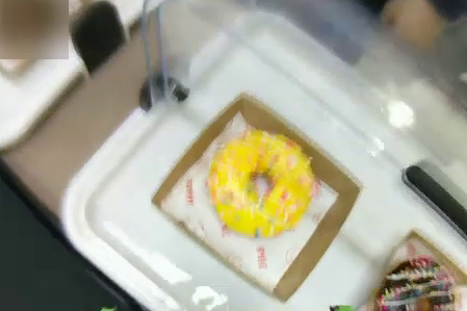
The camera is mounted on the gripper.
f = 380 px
Quick check: width of the yellow donut? Round it. Tell me briefly.
Somewhere near 9 centimetres.

